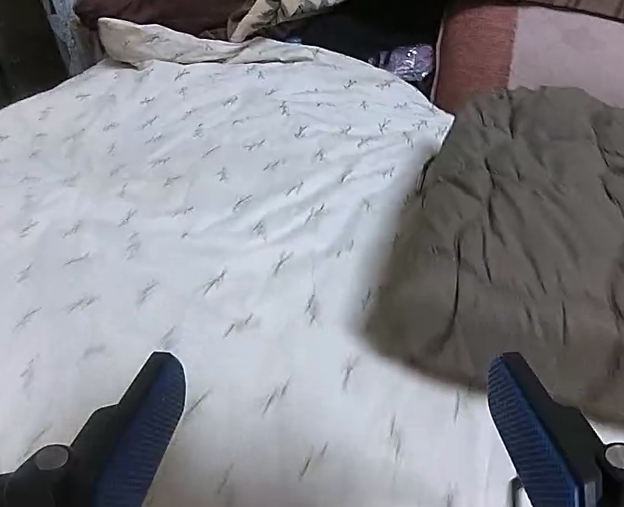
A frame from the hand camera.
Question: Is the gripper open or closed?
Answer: The gripper is open.

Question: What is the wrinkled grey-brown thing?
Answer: It looks like a padded quilt or blanket.

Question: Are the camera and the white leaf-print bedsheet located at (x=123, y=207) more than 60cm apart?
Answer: no

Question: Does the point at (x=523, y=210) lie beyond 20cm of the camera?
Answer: yes

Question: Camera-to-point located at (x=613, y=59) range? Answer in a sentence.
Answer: Measured from the camera, the point located at (x=613, y=59) is 52.1cm away.

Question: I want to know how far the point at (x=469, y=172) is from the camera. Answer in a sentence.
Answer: The z-distance from the camera to the point at (x=469, y=172) is 32.0cm.

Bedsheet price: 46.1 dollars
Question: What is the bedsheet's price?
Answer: 46.1 dollars

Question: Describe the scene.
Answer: A white cloth with a small dark sprig-like print is spread across most of the view. A wrinkled grey-brown padded fabric lies on the right, with more fabrics and a reddish-brown and pink item at the back. Two black and blue gripper fingers reach in from the bottom corners.

